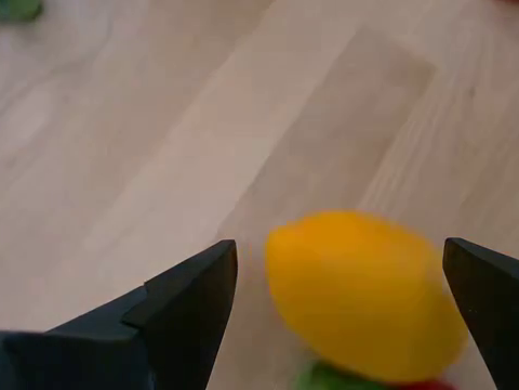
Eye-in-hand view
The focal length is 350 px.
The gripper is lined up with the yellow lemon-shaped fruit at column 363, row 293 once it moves 0.8 cm to the right and 1.1 cm down.
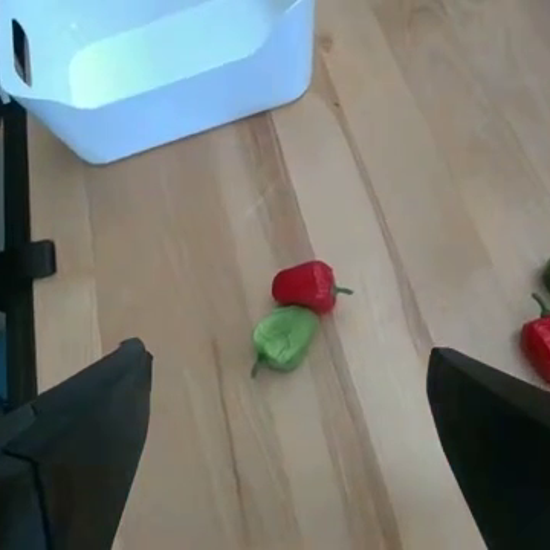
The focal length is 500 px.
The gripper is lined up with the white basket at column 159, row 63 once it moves 8.2 cm to the left and 7.7 cm up.
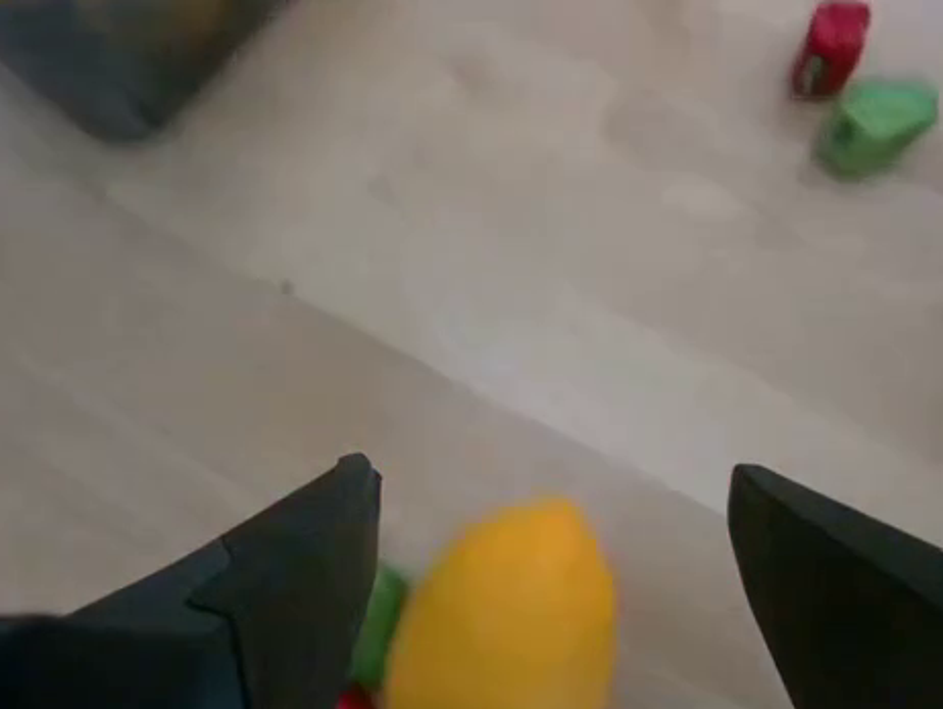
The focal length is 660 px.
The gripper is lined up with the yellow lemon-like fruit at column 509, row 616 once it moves 0.9 cm to the left and 5.4 cm down.
